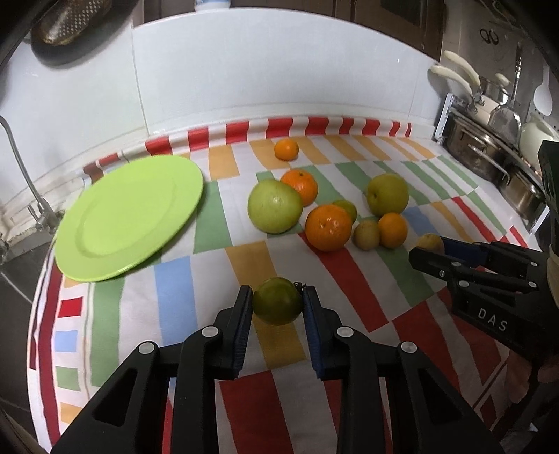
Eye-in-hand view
Check whether the small green citrus at (278, 306) measures more than 10 millimetres from side to side.
Yes.
